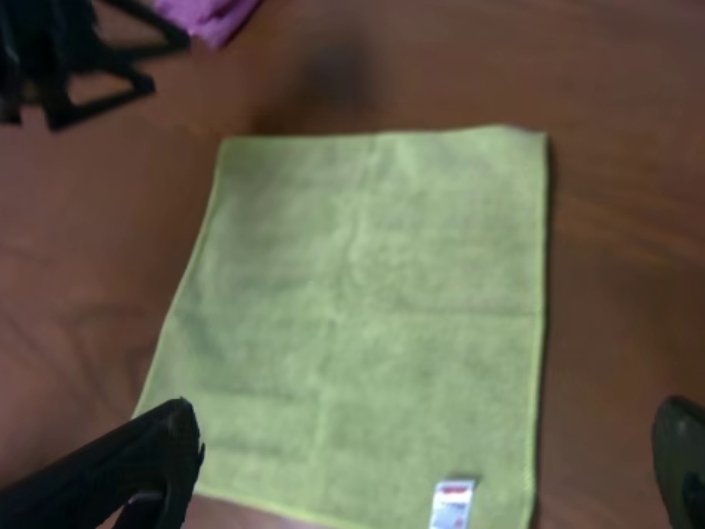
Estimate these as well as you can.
Point the gripper at the white tag: going by the camera picture, up or down?

Down.

At what distance from the camera does the white tag appear?

28.9 cm.

Should you shift left or right to be lined up with the white tag?

Right.

